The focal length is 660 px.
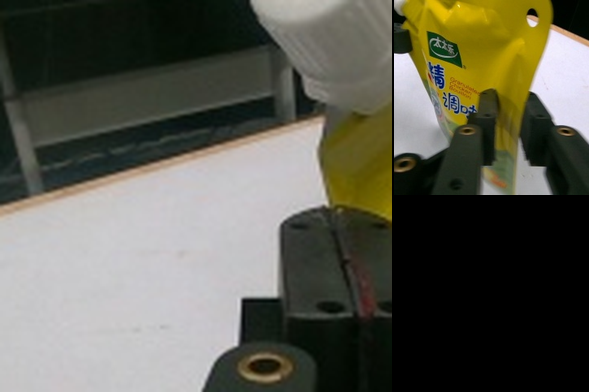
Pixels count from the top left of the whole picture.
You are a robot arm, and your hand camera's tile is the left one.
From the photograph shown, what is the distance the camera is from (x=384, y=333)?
7.7 cm

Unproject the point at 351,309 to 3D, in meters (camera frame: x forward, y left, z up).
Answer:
(0.080, -0.020, -0.014)

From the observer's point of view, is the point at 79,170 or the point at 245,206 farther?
the point at 79,170

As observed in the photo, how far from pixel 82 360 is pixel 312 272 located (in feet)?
0.833

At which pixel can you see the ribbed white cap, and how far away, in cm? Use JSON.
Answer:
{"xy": [345, 7], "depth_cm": 10.2}

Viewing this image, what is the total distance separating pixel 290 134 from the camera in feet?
1.798

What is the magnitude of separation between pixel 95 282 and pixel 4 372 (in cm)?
7.7

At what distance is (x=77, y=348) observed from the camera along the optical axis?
0.333 m

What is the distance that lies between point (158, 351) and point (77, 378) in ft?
0.131

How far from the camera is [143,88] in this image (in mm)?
1805

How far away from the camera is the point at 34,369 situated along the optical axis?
322 millimetres

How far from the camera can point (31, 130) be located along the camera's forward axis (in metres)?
1.734

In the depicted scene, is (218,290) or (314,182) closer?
(218,290)

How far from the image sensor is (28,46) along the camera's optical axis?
1.663 metres

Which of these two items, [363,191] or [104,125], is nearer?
[363,191]

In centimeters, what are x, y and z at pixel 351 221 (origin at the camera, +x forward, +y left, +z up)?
(11.3, -2.7, -0.5)

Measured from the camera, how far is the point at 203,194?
46.8cm
